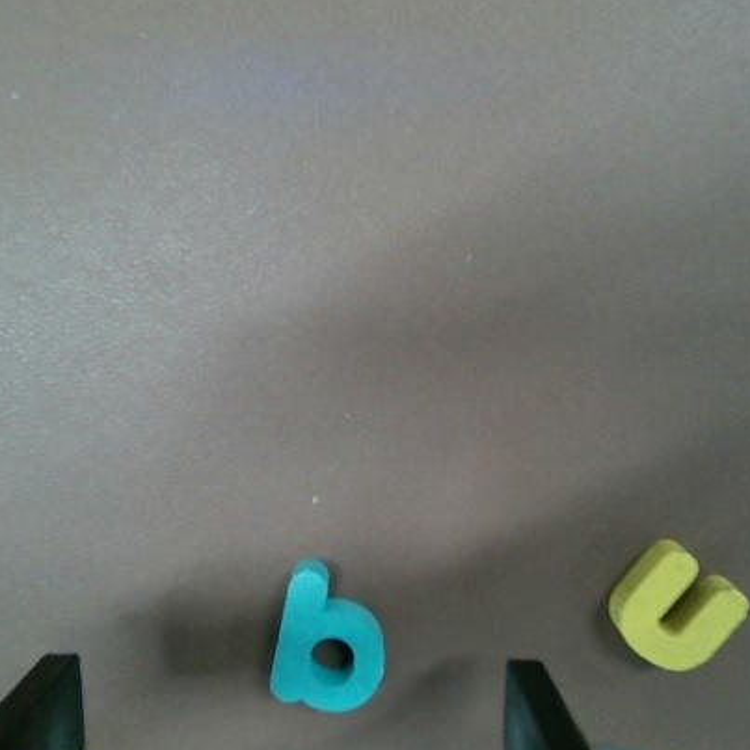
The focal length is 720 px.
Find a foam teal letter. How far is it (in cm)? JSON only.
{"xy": [315, 616], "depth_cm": 15.9}
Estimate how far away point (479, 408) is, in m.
0.159
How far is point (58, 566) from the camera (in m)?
0.169
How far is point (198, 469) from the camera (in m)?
0.164
